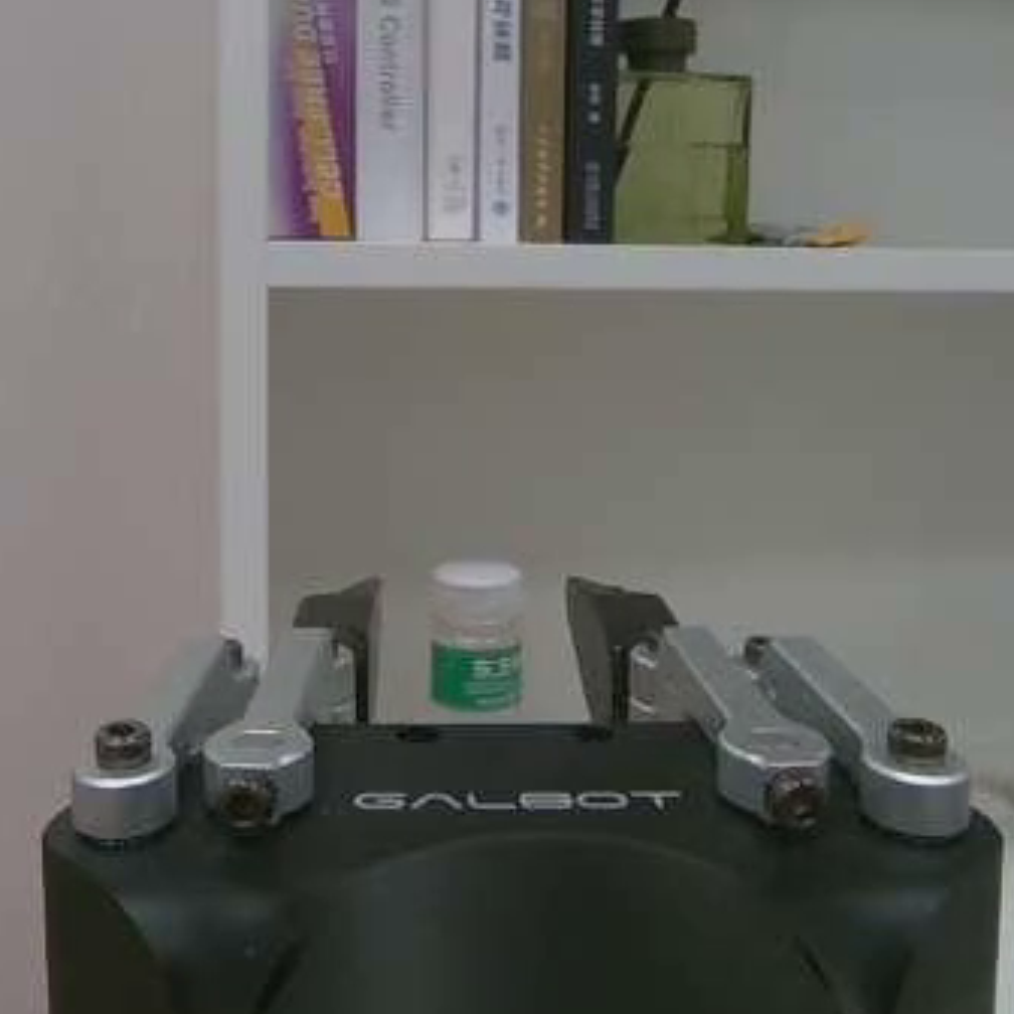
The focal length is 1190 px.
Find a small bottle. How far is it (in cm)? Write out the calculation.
Position in the image: (478, 596)
Edge pixels: (434, 635), (521, 638)
Apparent size = √((521 − 434)² + (638 − 635)²) = 87 px
Actual size ≈ 3.8 cm
Depth = focal length × actual size / apparent size = 1190 × 3.8 / 87 = 52.0 cm
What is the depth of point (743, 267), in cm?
49.7
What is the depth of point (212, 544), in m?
0.71
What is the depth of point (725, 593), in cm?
77.8
